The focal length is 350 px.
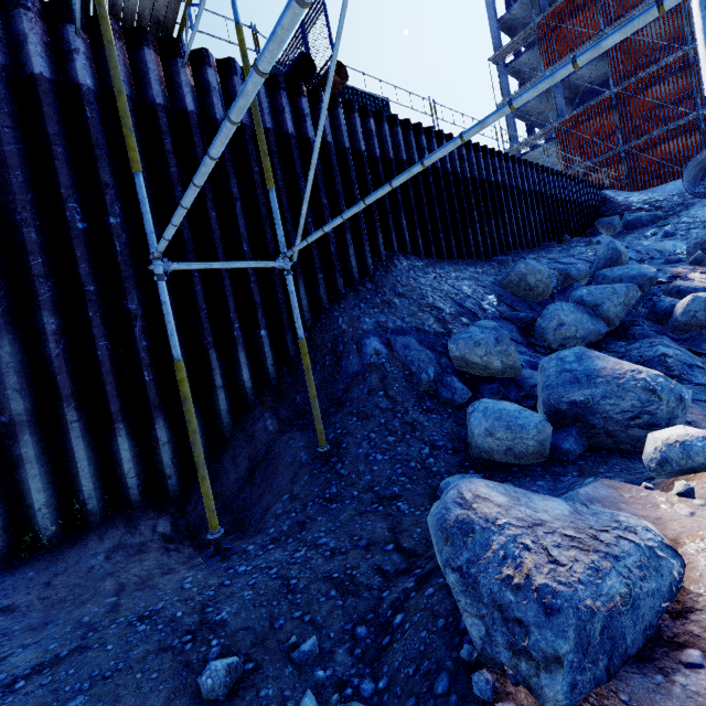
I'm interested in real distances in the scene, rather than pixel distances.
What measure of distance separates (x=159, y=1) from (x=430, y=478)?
799 centimetres

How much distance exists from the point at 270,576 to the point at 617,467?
330 centimetres

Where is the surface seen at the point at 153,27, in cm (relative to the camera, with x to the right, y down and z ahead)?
(-329, -539, 583)

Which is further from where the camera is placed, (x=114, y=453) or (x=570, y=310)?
(x=570, y=310)

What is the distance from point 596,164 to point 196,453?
33.4 meters

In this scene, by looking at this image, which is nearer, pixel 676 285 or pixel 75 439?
pixel 75 439

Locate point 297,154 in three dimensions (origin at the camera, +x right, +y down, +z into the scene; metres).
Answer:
(-1.17, -4.16, 7.42)

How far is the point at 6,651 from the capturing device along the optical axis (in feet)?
9.66

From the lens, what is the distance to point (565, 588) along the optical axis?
1.46m

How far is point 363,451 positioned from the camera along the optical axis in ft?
15.4

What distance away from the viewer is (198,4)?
523 centimetres

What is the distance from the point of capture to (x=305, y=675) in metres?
2.04

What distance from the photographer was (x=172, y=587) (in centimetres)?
335

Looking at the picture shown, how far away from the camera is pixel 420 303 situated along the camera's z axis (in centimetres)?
768

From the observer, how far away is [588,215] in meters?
17.8

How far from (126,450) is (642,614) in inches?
230

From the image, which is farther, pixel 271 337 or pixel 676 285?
pixel 676 285

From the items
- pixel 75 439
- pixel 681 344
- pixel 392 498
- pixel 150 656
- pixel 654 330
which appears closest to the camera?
pixel 150 656

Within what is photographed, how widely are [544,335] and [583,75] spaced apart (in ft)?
112

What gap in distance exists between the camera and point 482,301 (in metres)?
8.04

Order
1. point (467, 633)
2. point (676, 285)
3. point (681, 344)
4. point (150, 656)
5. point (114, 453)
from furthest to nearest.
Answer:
1. point (676, 285)
2. point (681, 344)
3. point (114, 453)
4. point (150, 656)
5. point (467, 633)

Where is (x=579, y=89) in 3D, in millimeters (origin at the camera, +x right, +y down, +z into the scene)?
(19506, -22639, 30375)

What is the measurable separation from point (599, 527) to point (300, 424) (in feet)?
15.4
